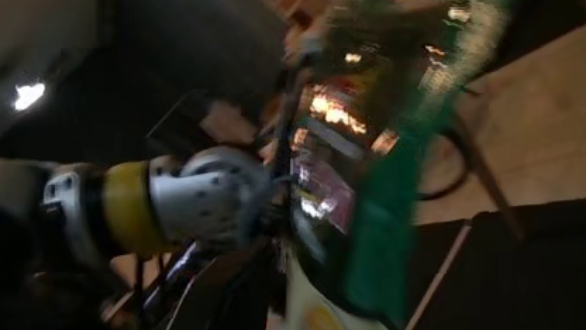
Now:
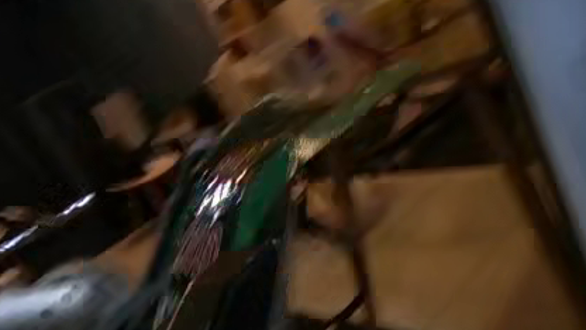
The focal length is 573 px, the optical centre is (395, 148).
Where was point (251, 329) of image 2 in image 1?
on the gripper
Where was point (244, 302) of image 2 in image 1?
on the gripper
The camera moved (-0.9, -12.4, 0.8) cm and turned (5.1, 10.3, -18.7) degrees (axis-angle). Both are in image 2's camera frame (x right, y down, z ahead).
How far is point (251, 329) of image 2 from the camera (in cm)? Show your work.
Match in image 1: it moves with the camera, so can't triangulate
Estimated depth ~ 9.2 cm
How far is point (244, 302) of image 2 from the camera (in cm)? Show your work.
Match in image 1: it moves with the camera, so can't triangulate
Estimated depth ~ 9.0 cm
